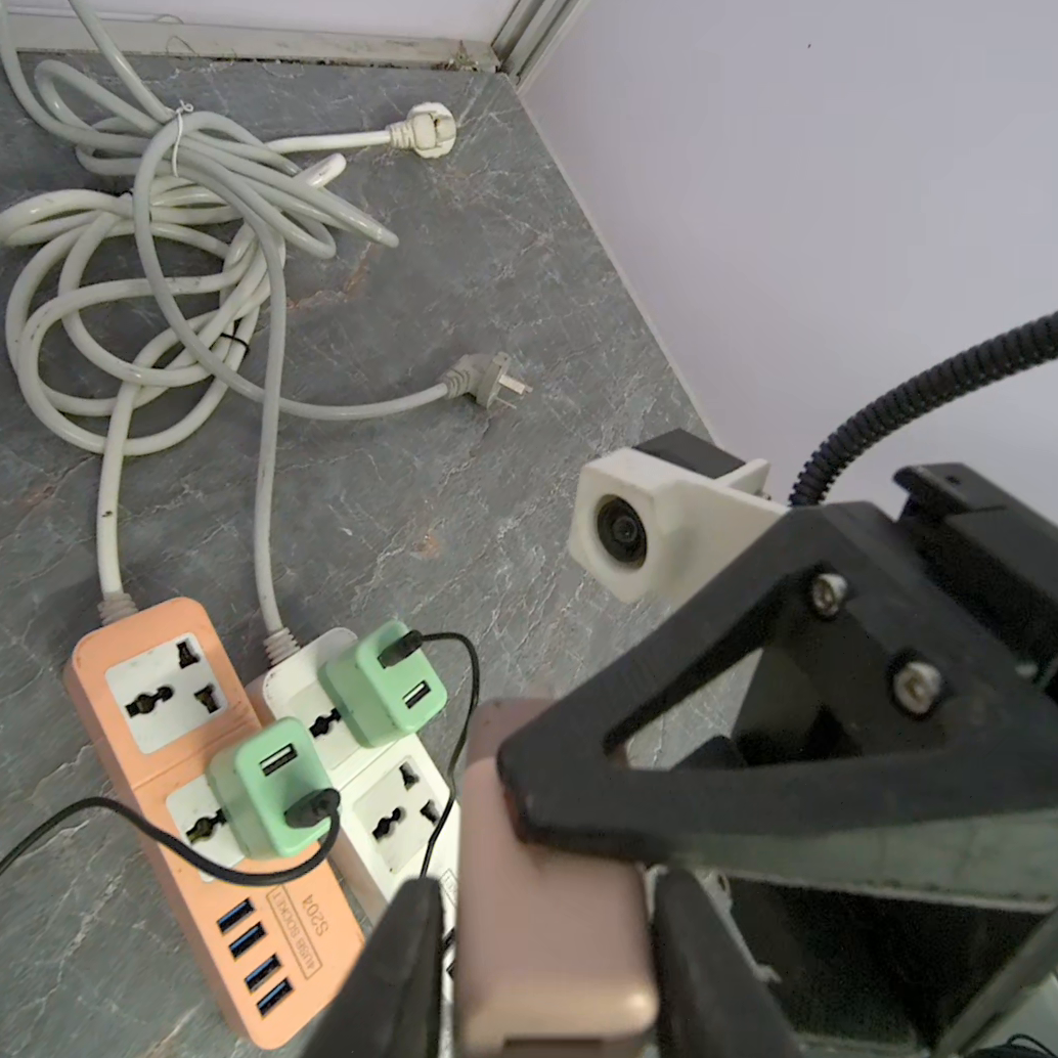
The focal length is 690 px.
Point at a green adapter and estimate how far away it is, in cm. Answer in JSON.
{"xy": [381, 678], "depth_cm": 27.2}
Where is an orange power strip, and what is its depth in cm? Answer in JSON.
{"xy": [149, 674], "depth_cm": 26.6}
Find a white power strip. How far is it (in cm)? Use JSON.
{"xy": [388, 781], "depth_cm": 30.6}
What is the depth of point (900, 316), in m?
0.545
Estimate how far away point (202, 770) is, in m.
0.265
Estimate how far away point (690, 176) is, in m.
0.597
